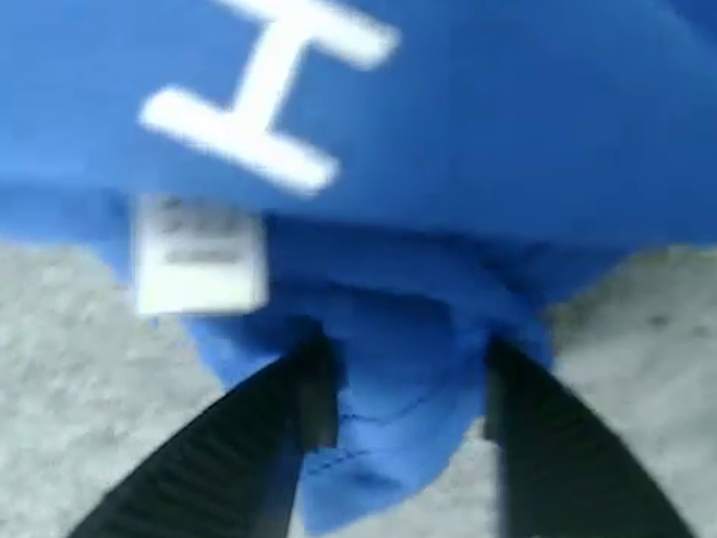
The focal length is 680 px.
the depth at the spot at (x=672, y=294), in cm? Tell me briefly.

Roughly 11.4 centimeters from the viewpoint.

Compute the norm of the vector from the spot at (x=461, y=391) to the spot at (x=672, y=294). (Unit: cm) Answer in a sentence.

It's about 3.9 centimeters.

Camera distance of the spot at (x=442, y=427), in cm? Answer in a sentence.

It's 12.5 centimeters away.

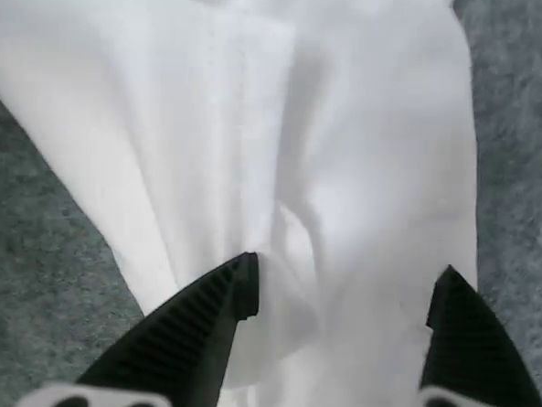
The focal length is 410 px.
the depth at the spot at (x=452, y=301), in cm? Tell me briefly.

Roughly 10.4 centimeters from the viewpoint.

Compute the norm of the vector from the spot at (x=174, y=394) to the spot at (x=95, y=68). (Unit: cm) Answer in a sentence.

It's about 8.9 centimeters.

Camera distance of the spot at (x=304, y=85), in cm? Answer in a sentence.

It's 12.2 centimeters away.

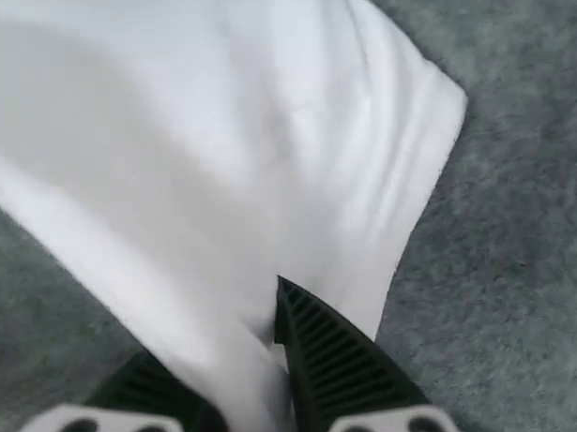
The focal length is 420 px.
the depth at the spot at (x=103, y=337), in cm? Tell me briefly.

Roughly 21.1 centimeters from the viewpoint.

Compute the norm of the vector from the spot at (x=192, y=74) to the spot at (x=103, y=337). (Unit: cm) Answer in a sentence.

It's about 13.7 centimeters.

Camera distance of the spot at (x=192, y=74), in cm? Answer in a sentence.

It's 15.5 centimeters away.

